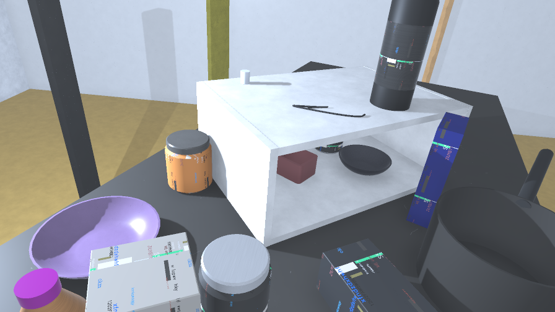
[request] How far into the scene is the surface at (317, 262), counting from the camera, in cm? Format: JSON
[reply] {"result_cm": 53.8}
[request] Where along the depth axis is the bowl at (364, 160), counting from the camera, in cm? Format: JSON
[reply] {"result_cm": 80.1}
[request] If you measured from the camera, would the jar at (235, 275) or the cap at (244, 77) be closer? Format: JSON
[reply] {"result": "jar"}
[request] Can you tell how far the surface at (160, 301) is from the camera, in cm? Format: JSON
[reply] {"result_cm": 22.6}
